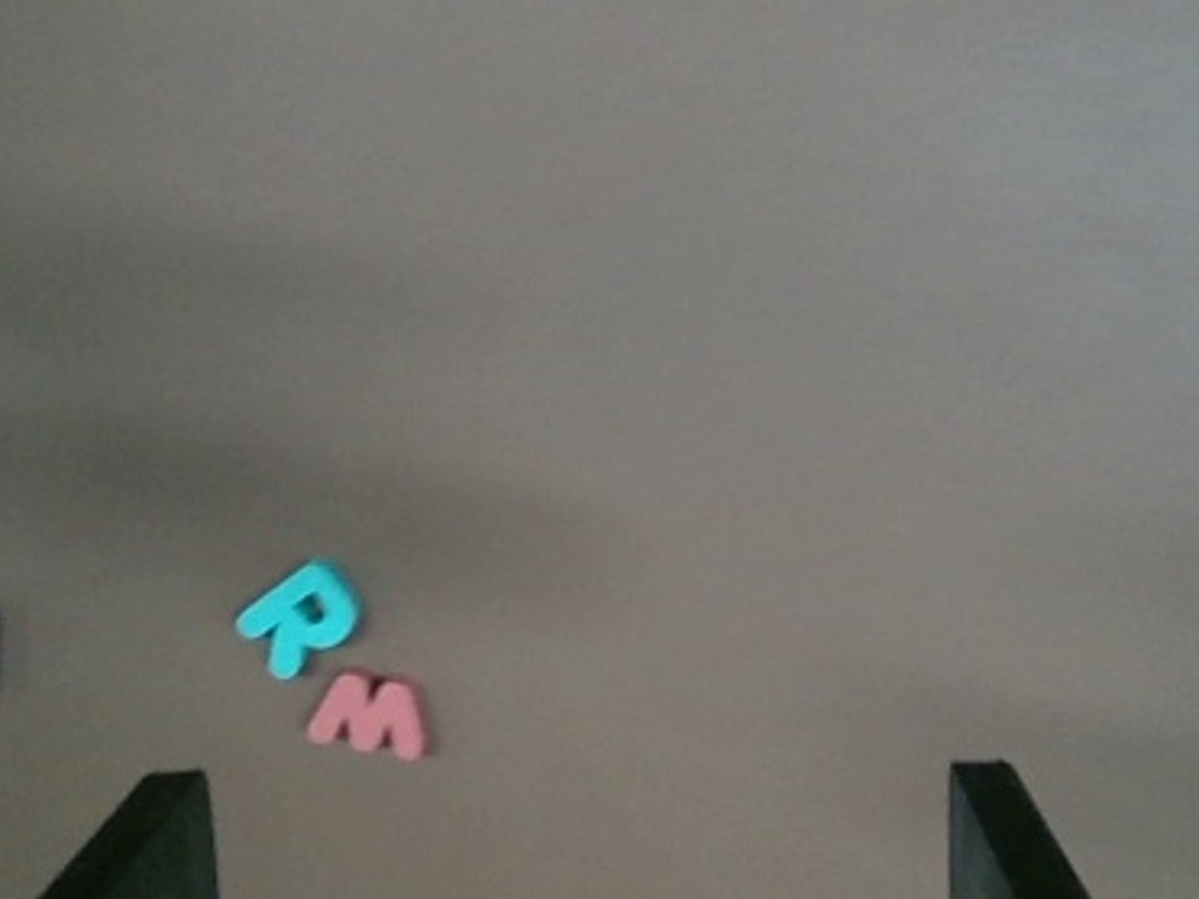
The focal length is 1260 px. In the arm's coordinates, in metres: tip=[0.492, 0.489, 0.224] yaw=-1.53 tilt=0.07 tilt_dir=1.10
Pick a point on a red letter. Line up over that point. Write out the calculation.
Red letter: at (370, 709)
Going straight down, the gripper lands at: (668, 463)
Offset right in the picture ≈ -0.093 m
Offset up in the picture ≈ -0.076 m
Picture right, in the arm's axes = (cos(yaw), sin(yaw)) = (cos(-1.53), sin(-1.53)) = (0.041, -0.999)
Picture up, in the arm's axes = (-sin(yaw), cos(yaw)) = (0.999, 0.041)
Move = offset right * picture right + offset up * picture up = -0.093 * (0.041, -0.999) + (-0.076) * (0.999, 0.041) = (-0.080, 0.090) m
Goal = tip + move = (0.492, 0.489) + (-0.080, 0.090) = (0.412, 0.579) m
Length of the move = sqrt((-0.080)^2 + 0.090^2) = 0.120 m
Lined up before moving (within 0.02 m)? 0.120 >= 0.02, so no
